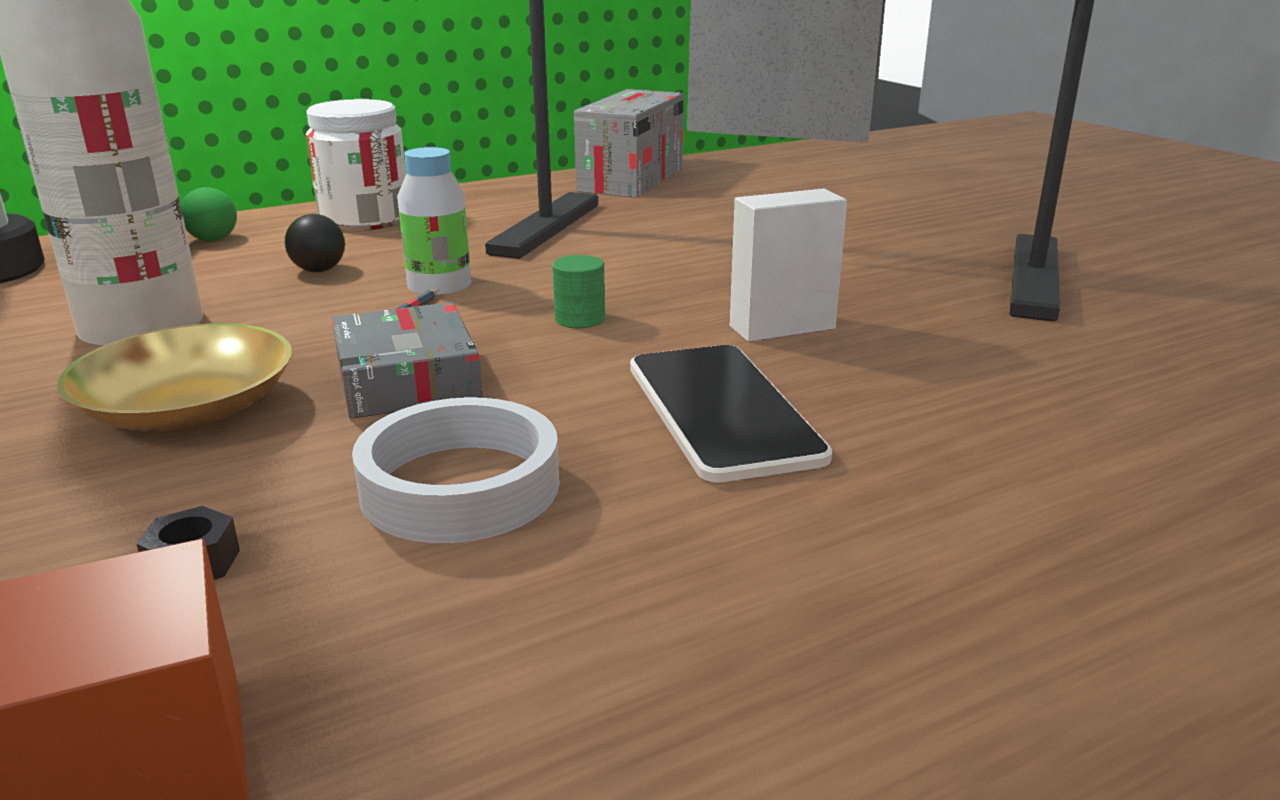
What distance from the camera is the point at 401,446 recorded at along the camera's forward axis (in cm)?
48.5

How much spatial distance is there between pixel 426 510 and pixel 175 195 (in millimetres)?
333

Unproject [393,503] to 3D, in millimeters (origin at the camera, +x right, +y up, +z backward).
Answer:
(-105, -44, -426)

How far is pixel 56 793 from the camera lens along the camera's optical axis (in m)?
0.272

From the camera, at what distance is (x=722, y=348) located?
0.595 metres

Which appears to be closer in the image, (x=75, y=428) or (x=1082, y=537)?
(x=1082, y=537)

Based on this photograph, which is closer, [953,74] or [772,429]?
[772,429]

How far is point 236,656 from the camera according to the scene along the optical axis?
36.5cm

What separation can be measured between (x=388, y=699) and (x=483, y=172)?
1.099 meters

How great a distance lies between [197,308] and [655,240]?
1.144ft

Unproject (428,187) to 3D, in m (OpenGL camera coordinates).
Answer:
(-0.142, 0.143, -0.674)

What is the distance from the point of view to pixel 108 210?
0.587 meters

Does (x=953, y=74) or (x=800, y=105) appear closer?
(x=800, y=105)

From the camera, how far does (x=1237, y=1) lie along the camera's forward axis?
294.6 centimetres

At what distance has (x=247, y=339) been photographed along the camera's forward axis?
57.9cm

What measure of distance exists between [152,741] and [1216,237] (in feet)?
2.766

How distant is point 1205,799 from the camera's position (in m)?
0.305
